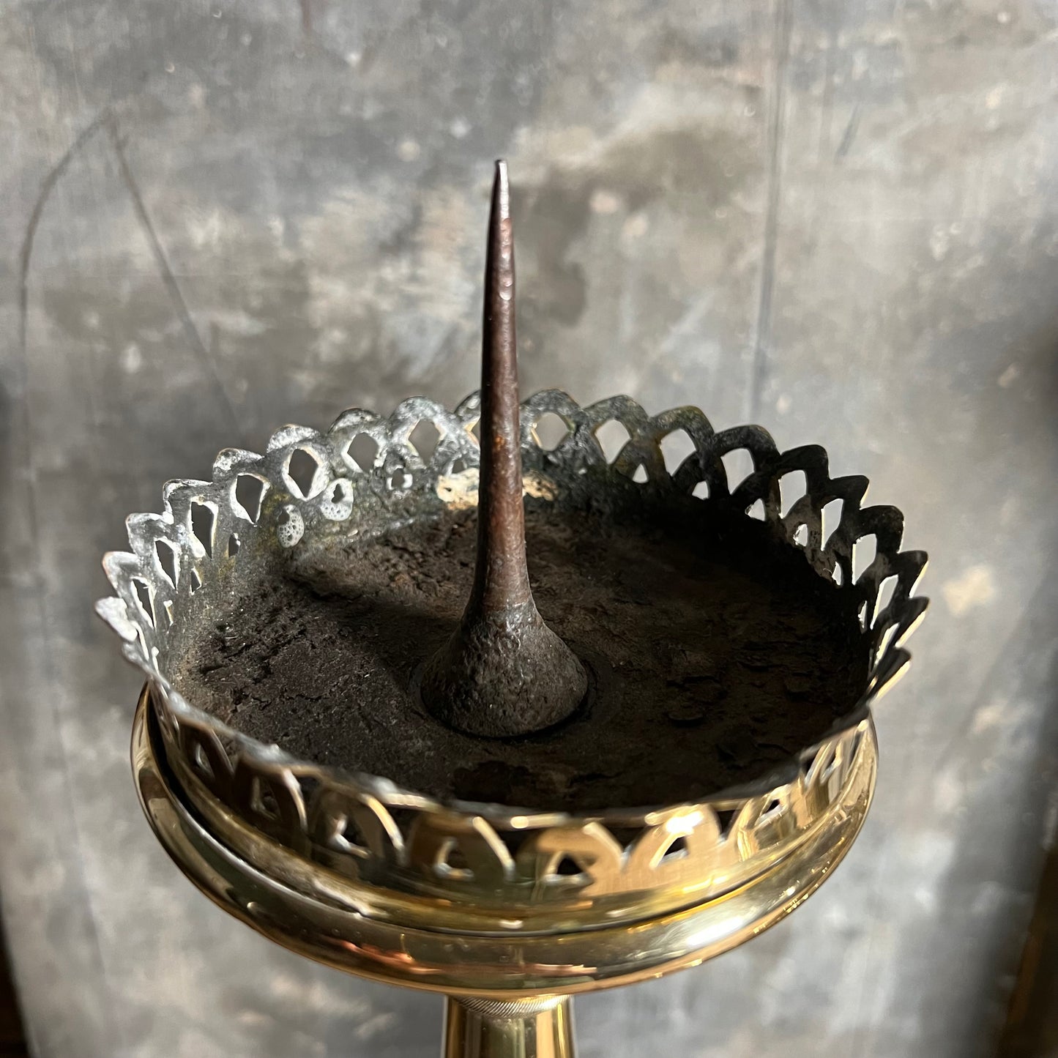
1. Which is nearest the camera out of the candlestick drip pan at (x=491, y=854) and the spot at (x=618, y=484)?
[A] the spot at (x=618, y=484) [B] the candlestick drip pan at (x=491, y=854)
B
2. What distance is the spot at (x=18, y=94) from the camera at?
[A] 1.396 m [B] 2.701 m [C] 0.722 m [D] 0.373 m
D
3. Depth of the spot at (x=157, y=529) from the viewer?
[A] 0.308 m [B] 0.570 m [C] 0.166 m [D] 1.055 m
A
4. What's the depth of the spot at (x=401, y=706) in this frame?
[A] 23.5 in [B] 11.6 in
B
